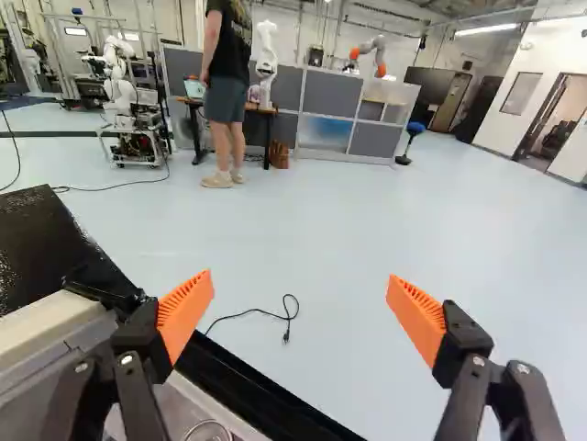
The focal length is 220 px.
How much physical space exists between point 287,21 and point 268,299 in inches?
323.07

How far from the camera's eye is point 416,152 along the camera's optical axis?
5.099 m

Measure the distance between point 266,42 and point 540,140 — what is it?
7041 millimetres

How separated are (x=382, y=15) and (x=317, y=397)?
366.01 inches

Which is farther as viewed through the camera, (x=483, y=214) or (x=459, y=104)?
(x=459, y=104)

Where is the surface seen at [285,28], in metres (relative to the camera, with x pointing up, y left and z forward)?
(6.000, 0.517, 6.311)

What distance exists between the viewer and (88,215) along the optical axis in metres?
1.687

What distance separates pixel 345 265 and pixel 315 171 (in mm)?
1962

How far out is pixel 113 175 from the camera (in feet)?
7.367

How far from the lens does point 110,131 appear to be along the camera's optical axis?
88.31 inches

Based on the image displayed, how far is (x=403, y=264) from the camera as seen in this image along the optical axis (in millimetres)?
1680

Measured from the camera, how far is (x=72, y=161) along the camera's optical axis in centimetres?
240.2

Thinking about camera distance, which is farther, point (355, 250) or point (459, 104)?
point (459, 104)

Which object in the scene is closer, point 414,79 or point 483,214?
point 483,214

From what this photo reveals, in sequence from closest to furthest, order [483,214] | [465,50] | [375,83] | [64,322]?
[64,322], [483,214], [375,83], [465,50]

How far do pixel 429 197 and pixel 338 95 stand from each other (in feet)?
6.328

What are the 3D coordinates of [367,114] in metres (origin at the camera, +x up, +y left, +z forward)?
(1.830, -0.994, 3.392)

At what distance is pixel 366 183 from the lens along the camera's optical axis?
9.932 feet

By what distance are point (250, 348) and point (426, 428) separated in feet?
2.589

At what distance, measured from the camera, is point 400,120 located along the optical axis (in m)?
3.512

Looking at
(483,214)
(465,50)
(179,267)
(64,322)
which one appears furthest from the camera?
(465,50)

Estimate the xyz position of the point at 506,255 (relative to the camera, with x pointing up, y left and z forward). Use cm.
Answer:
(-20.5, -180.8, 193.3)

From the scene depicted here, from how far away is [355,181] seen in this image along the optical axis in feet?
9.969
